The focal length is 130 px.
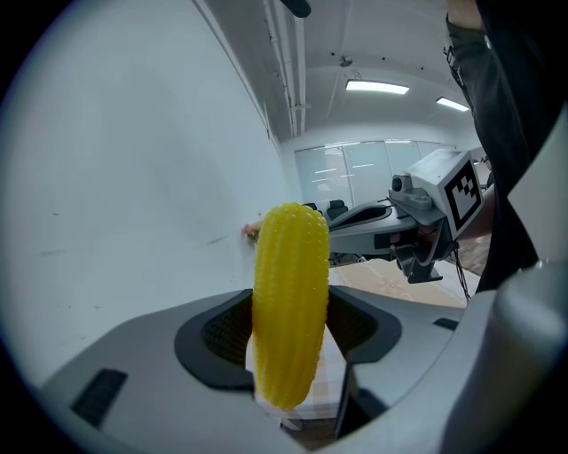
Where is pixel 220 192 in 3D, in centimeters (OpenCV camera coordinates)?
(-20.5, -11.0, 41.3)

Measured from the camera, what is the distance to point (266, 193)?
3.264ft

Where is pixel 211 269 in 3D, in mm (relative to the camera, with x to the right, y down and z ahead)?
(-185, 113, 317)

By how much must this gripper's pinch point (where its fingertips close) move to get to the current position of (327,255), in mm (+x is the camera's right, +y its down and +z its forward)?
(26, -30, -12)

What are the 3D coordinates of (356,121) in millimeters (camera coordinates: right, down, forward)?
(1509, -2158, 2119)

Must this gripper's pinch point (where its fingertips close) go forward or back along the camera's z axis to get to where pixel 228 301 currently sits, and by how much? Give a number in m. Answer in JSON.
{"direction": "back", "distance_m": 0.028}

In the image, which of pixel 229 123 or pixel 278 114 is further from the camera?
pixel 278 114

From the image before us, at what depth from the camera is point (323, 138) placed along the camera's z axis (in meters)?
2.317

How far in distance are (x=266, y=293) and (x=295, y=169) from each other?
2692 mm

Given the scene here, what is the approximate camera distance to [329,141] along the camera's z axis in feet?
7.583

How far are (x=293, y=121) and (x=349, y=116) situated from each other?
1.315 metres

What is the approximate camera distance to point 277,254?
92 mm

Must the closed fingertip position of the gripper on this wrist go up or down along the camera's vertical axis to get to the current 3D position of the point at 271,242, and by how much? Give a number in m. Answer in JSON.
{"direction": "up", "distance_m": 0.042}

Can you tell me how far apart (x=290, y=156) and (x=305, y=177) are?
521 millimetres

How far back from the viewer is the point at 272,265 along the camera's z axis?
9.2cm

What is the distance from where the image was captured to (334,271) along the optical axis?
64.0 centimetres

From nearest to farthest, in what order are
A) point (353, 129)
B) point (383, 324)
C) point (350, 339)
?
1. point (383, 324)
2. point (350, 339)
3. point (353, 129)

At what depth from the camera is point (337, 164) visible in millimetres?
2385

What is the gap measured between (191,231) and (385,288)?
64.5 cm

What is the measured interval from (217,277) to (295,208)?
0.337 meters

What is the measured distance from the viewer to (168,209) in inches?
8.55

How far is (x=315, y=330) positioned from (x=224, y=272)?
351 mm

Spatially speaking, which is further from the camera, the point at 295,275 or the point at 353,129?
the point at 353,129

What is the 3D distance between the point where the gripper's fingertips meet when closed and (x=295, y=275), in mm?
29

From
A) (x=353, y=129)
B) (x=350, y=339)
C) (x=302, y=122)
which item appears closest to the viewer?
(x=350, y=339)

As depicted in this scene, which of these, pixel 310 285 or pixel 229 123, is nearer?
pixel 310 285

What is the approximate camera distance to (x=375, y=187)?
2336mm
